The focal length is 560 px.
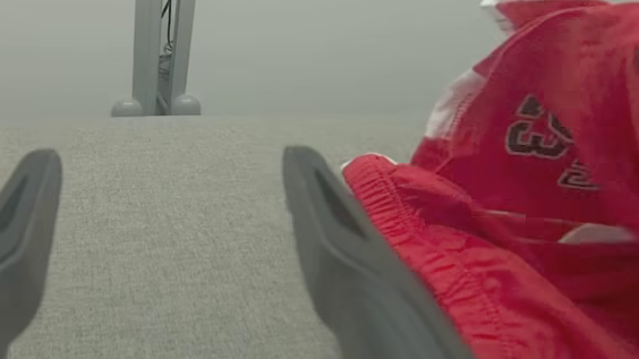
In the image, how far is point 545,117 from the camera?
0.766ft

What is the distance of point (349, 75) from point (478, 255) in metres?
0.547

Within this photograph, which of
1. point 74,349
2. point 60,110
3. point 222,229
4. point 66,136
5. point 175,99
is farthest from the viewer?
point 175,99

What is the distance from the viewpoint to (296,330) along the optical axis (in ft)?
0.811

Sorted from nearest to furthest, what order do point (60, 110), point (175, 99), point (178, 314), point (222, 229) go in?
1. point (178, 314)
2. point (222, 229)
3. point (60, 110)
4. point (175, 99)

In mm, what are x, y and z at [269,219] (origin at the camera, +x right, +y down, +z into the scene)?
(-28, 22, 307)

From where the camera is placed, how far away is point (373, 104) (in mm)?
807

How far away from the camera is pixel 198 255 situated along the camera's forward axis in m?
0.271

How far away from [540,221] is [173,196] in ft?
0.583

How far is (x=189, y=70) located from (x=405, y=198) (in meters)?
0.493

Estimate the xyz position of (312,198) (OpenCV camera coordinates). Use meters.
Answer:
(-0.002, 0.003, 0.094)

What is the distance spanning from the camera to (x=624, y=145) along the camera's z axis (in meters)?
0.214

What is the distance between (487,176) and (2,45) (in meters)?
0.550

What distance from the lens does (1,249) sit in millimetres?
74

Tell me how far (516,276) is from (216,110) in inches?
21.75

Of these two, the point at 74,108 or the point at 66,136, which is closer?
the point at 66,136

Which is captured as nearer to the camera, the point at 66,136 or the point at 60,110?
the point at 66,136

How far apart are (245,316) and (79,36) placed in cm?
48.4

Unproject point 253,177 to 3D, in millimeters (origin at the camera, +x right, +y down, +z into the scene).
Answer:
(-41, -1, 345)

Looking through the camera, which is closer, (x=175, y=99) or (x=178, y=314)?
(x=178, y=314)

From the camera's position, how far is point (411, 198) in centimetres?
26.4

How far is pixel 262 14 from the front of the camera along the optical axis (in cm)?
67.7

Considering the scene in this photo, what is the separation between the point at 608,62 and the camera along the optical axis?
0.209m
